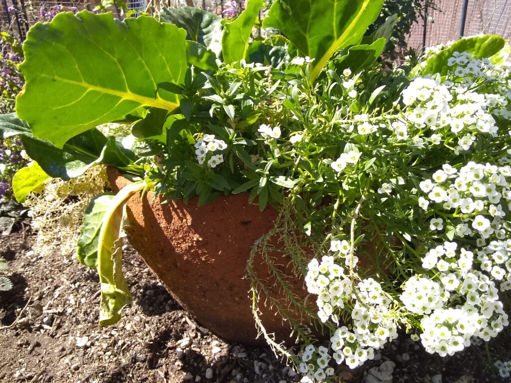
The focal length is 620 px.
Say whether the terracotta pot at column 206, row 258 is located less than 700 mm from the camera that shot this. yes
What's the spatial distance between the cluster of white flowers at column 362, row 313 and the green leaf at column 96, row 72? Reply in plain English. Around 190 mm, point to point.
What's the range from the camera to the green leaf at column 96, row 72? Reply in plain English. Its depth is about 333 mm.
Camera distance of the narrow leaf at column 114, row 258? Reply in plain English. I'd say 385 mm.
Depth estimate for the cluster of white flowers at column 362, row 313, please. Reply in plain English. 315 mm.
Find the distance between the point at column 136, row 75 and the camera. Reply in plain English. Approximately 345 mm.
